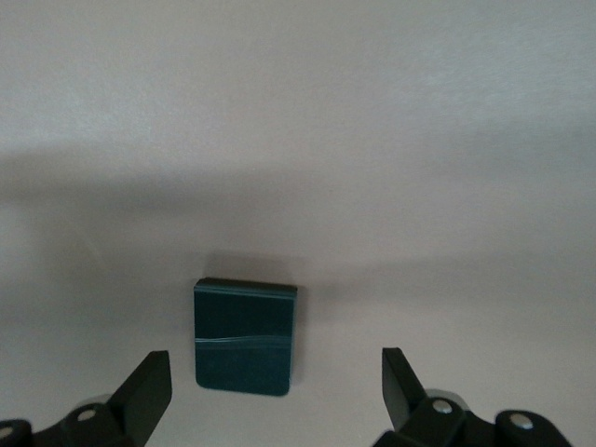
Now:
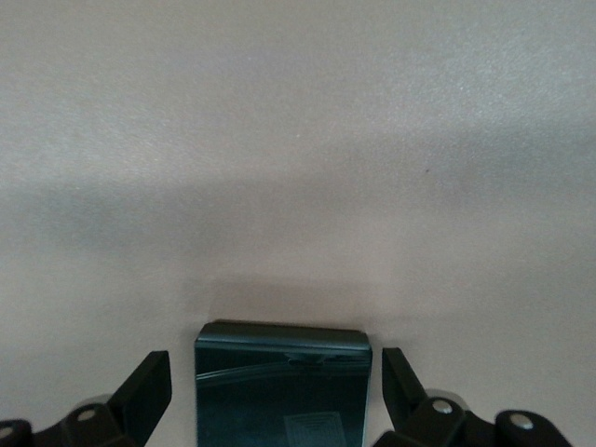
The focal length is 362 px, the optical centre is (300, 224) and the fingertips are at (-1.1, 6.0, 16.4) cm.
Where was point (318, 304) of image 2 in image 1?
[272, 270]
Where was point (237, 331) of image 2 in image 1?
[222, 283]
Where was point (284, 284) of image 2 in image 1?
[251, 256]
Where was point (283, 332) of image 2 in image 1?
[250, 285]
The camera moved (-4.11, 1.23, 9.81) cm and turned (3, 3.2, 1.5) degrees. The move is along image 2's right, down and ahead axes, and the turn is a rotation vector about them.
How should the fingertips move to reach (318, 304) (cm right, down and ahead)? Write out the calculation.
Same point in image 1: (272, 270)
Lens distortion: small
Without the rotation = (272, 270) rotated by (-3, -3.2, -1.5) degrees = (253, 291)
Parallax in x = 253 - 318 = -65 px
Pixels from centre = 253 - 300 = -47 px
Depth = (focal length · move right - pixels from centre · move ahead) / parallax = (362 · (-4.11) - (-47) · 9.81) / (-65) = (-1487.82 - (-461.07)) / (-65) = -1026.75 / (-65) = 15.8 cm
Right of the camera = (x - centre x) · depth / focal length = (318 - 300) · 15.8 / 362 = 0.8 cm
Down from the camera = (y - centre y) · depth / focal length = (304 - 224) · 15.8 / 362 = 3.5 cm
Offset = (right, down, depth) - fingertips = (0.8, 3.5, 15.8) - (-1.1, 6.0, 16.4) = (1.9, -2.5, -0.6) cm
Is that point where the fingertips would close? no
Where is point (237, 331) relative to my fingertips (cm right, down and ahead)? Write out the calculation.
Same point in image 1: (222, 283)
Lens distortion: small
Without the rotation = (222, 283) rotated by (-3, -3.2, -1.5) degrees = (202, 306)
Parallax in x = 202 - 237 = -35 px
Pixels from centre = 202 - 300 = -98 px
Depth = (focal length · move right - pixels from centre · move ahead) / parallax = (362 · (-4.11) - (-98) · 9.81) / (-35) = (-1487.82 - (-961.38)) / (-35) = -526.44 / (-35) = 15.0 cm
Right of the camera = (x - centre x) · depth / focal length = (237 - 300) · 15.0 / 362 = -2.6 cm
Down from the camera = (y - centre y) · depth / focal length = (331 - 224) · 15.0 / 362 = 4.4 cm
Offset = (right, down, depth) - fingertips = (-2.6, 4.4, 15.0) - (-1.1, 6.0, 16.4) = (-1.5, -1.6, -1.4) cm
Is that point where the fingertips would close? maybe
